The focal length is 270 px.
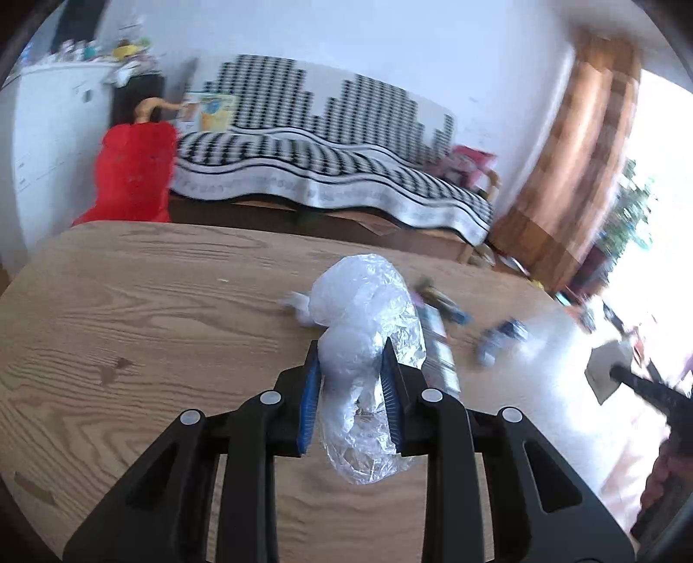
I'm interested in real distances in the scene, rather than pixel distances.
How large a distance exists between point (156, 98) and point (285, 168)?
0.67 metres

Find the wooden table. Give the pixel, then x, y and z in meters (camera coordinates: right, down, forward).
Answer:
(152, 312), at (-0.217, 0.034, 0.237)

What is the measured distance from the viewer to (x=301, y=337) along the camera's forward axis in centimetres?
28.1

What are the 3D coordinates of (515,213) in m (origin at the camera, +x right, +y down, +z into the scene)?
(1.517, -0.623, 2.005)

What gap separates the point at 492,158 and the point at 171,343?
1533 millimetres

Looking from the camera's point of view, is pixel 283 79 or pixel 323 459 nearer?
pixel 323 459

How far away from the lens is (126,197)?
0.63m

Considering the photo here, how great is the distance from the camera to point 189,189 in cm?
77.7

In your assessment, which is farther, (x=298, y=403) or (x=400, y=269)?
(x=400, y=269)

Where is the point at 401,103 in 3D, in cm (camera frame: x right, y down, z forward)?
(32.2, -106.2, 130.2)

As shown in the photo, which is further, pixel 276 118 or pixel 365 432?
pixel 276 118

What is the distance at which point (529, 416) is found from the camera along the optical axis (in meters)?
0.26

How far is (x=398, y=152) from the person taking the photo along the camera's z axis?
138.8 cm

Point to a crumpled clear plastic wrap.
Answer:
(368, 329)

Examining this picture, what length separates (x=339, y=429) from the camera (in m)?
0.11

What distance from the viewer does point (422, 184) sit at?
1033mm

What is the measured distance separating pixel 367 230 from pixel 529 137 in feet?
5.95

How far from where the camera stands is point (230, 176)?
0.80 metres

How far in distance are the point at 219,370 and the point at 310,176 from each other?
31.41 inches
